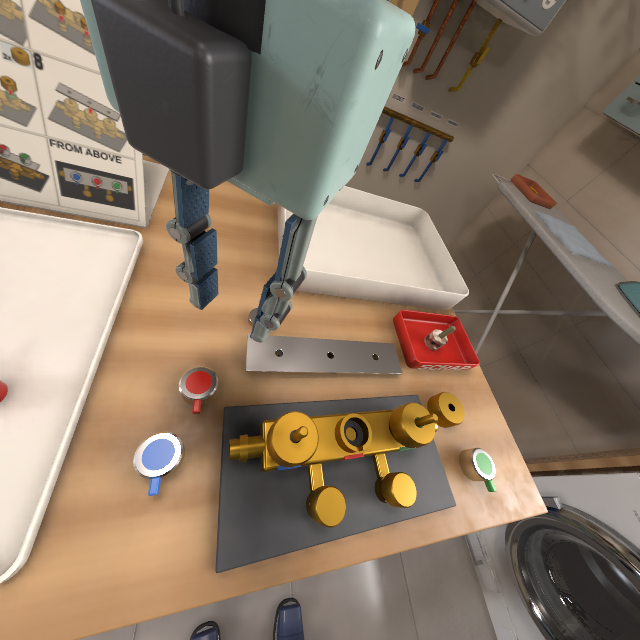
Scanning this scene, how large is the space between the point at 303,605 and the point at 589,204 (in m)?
2.146

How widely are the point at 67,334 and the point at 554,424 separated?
1927mm

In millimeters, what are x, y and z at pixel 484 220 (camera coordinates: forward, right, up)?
(1808, 1186, 717)

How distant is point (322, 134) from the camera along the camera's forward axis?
77 millimetres

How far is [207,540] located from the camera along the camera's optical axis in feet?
0.803

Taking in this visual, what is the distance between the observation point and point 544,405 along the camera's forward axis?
137.5cm

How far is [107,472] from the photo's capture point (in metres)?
0.247

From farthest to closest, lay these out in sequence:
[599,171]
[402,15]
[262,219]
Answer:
[599,171]
[262,219]
[402,15]

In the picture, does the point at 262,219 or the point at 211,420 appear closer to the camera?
the point at 211,420

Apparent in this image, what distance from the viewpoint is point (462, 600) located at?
1006 millimetres

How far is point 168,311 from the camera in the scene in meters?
0.354

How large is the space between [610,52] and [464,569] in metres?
2.409

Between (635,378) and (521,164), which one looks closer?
(635,378)

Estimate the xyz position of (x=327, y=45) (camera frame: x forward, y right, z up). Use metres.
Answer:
(0.063, 0.002, 0.069)

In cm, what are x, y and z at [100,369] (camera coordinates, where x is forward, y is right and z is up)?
(29.1, -25.4, -5.7)

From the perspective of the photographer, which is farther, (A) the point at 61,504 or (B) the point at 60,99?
(B) the point at 60,99

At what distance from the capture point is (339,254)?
546 mm

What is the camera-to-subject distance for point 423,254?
66.5 centimetres

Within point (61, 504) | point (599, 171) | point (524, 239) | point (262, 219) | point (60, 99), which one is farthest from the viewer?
point (524, 239)

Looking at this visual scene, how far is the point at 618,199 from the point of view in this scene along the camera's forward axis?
3.856 feet

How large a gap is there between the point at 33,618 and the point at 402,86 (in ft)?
5.777

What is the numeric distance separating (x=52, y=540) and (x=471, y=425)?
528mm

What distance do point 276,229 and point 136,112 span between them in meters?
0.473
